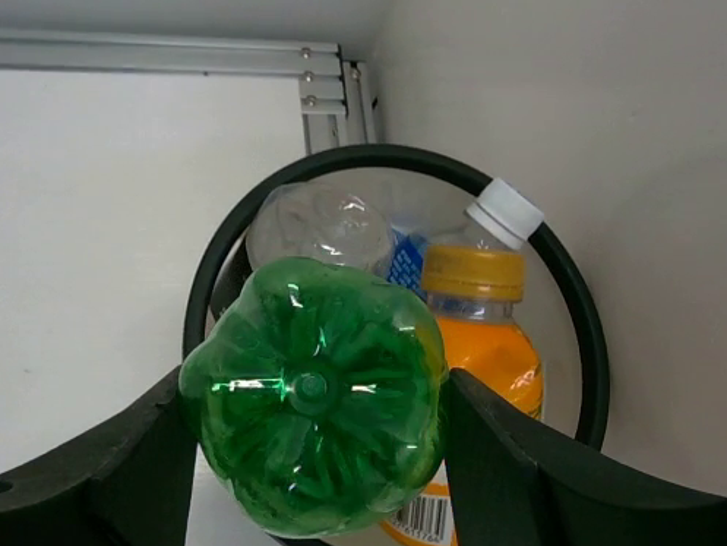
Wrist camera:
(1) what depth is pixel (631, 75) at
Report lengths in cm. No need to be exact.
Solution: Somewhere near 28 cm.
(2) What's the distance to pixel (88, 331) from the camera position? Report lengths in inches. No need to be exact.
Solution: 18 in.
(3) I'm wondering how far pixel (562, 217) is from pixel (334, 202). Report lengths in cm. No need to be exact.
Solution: Straight line: 16 cm.
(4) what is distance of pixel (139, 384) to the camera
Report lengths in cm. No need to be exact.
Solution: Depth: 45 cm.
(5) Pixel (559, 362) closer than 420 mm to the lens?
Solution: Yes
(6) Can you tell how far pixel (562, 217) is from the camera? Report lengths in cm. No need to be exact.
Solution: 34 cm or so.
